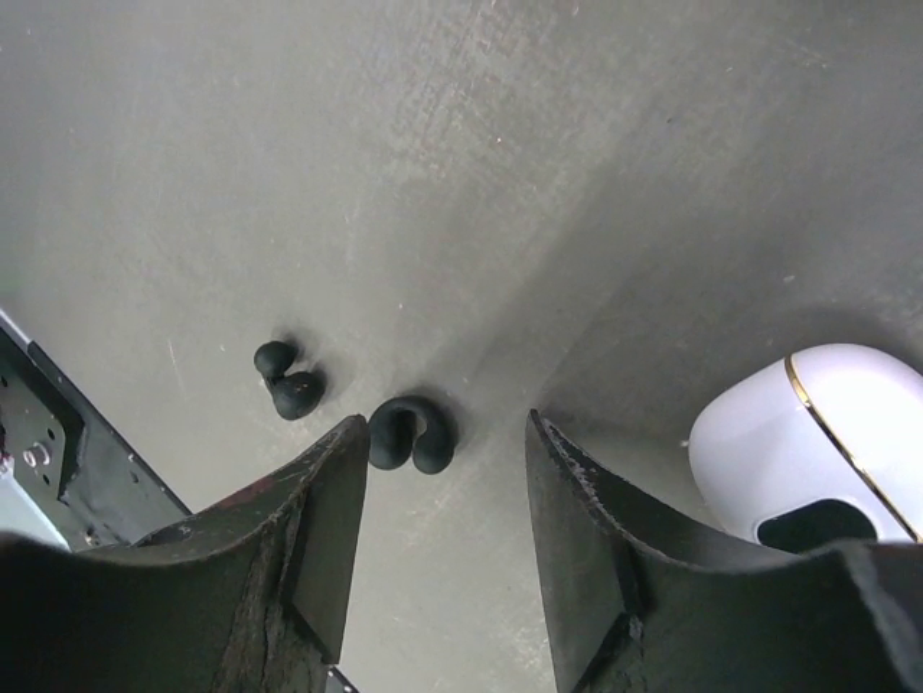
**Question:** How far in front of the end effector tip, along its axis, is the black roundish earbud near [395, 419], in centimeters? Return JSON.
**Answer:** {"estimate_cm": 1.1}

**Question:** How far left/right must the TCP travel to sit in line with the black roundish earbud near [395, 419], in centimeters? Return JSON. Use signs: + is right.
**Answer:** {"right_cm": -1.5}

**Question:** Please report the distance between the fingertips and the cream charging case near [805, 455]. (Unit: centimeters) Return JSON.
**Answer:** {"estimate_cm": 8.2}

